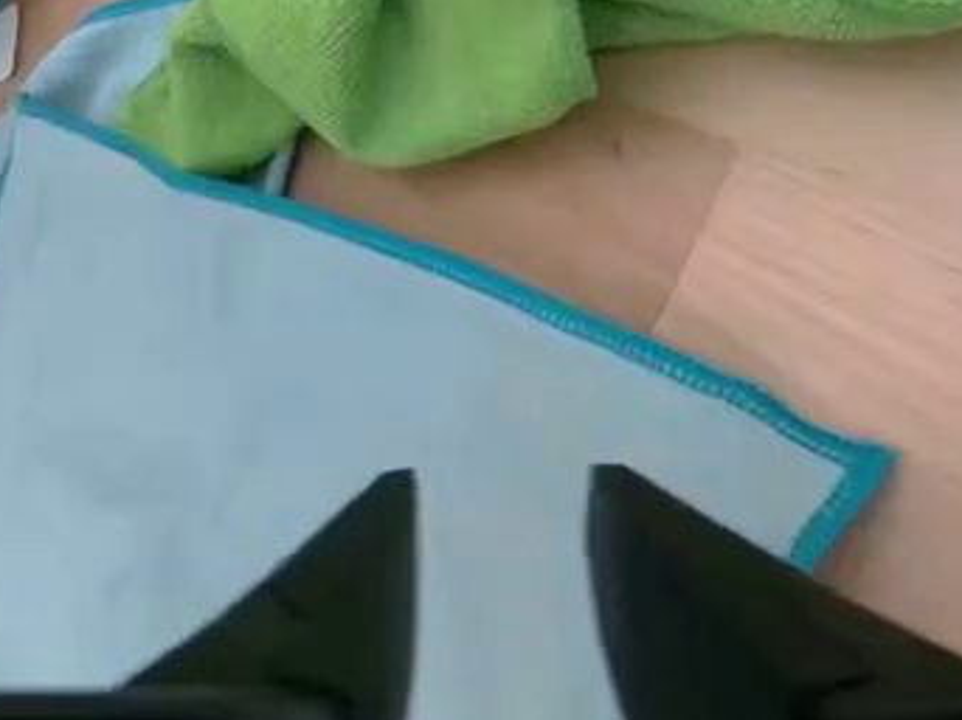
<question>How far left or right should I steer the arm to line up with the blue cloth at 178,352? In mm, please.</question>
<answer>left 90</answer>
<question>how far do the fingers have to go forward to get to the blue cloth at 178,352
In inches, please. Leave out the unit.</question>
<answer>7.6</answer>
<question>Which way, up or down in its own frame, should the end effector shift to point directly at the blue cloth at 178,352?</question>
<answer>down</answer>
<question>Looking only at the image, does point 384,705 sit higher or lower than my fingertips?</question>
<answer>lower</answer>
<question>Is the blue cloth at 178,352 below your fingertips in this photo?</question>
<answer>no</answer>
